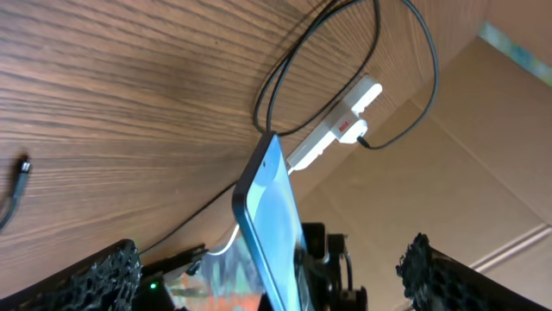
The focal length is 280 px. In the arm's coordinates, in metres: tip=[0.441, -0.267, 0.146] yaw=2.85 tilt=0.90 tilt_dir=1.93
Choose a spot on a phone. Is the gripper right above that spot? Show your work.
Phone: at (263, 199)
Where the gripper would land: (100, 8)
Gap right in the image: about 0.016 m
Gap up in the image: about -0.054 m
Image right, in the arm's axes = (cos(yaw), sin(yaw)) = (cos(2.85), sin(2.85)) = (-0.958, 0.287)
Image up, in the arm's axes = (-sin(yaw), cos(yaw)) = (-0.287, -0.958)
Move = gap right * image right + gap up * image up = 0.016 * (-0.958, 0.287) + (-0.054) * (-0.287, -0.958) = (0.000, 0.056) m
Target = tip + move = (0.441, -0.267) + (0.000, 0.056) = (0.441, -0.211) m
Length of the move = sqrt(0.000^2 + 0.056^2) = 0.056 m
Lined up (within 0.02 m)? 0.056 >= 0.02, so no
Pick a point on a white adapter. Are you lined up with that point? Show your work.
White adapter: at (341, 126)
Where the gripper would land: (100, 8)
Gap right in the image: about 0.219 m
Gap up in the image: about -0.285 m
Image right, in the arm's axes = (cos(yaw), sin(yaw)) = (cos(2.85), sin(2.85)) = (-0.958, 0.287)
Image up, in the arm's axes = (-sin(yaw), cos(yaw)) = (-0.287, -0.958)
Move = gap right * image right + gap up * image up = 0.219 * (-0.958, 0.287) + (-0.285) * (-0.287, -0.958) = (-0.128, 0.336) m
Target = tip + move = (0.441, -0.267) + (-0.128, 0.336) = (0.313, 0.069) m
Length of the move = sqrt((-0.128)^2 + 0.336^2) = 0.360 m
Lined up (within 0.02 m)? 0.360 >= 0.02, so no
